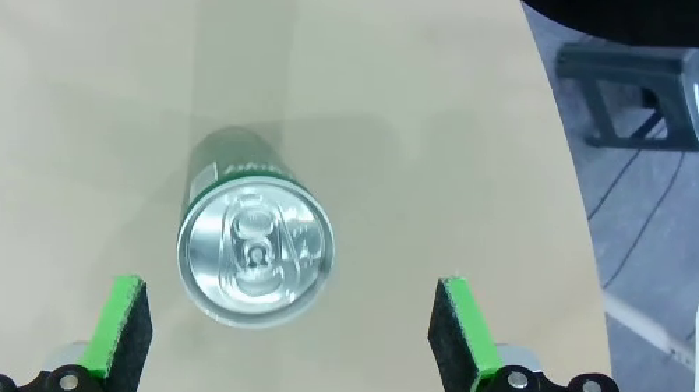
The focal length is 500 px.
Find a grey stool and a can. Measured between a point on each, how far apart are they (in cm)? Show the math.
Grey stool: pixel (688, 89), depth ≈ 85.3 cm
Can: pixel (254, 233), depth ≈ 15.7 cm
Offset in the image plane ≈ 88.4 cm
Depth offset = 85.3 - 15.7 = 69.6 cm
Straight-line distance = √(offset in the image plane² + depth offset²) = √(88.4² + 69.6²) = 112.5 cm
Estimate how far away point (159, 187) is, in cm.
27.7
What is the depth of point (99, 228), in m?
0.275
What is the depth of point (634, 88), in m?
1.208
